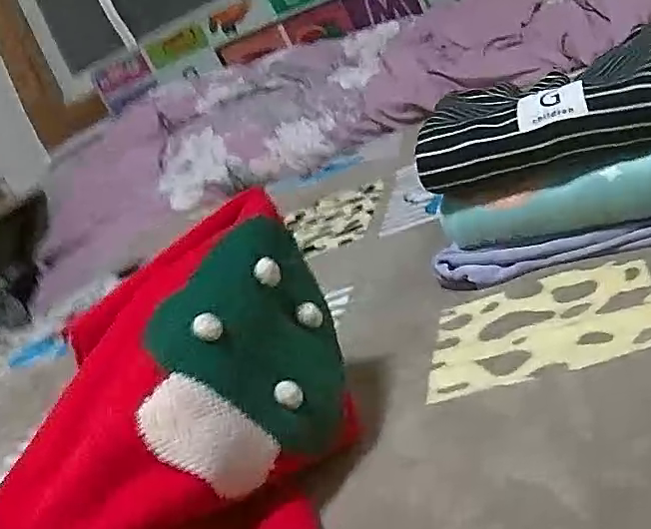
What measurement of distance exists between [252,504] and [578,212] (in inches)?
12.01

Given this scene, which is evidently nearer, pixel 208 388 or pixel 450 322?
pixel 208 388

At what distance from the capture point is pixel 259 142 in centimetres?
151.7

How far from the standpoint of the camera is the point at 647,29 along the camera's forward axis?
20.88 inches

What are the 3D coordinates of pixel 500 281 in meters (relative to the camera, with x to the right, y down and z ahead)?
(0.122, 0.010, 0.513)

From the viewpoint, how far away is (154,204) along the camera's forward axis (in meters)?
1.568

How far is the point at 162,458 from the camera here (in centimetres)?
28.0

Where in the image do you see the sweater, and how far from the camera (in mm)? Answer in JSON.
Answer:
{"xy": [163, 520], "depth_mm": 266}

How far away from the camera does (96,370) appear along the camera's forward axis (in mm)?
323

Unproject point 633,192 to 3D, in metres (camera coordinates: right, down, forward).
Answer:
(0.203, -0.054, 0.464)

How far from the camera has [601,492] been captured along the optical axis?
0.268m

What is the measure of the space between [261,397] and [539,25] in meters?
1.303

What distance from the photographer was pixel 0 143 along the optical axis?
2.023 metres

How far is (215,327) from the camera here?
1.030 ft

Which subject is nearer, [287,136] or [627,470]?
[627,470]

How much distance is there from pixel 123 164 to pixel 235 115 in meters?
0.311

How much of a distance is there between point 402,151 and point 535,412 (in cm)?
88.6

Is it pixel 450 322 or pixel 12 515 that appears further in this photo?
pixel 450 322
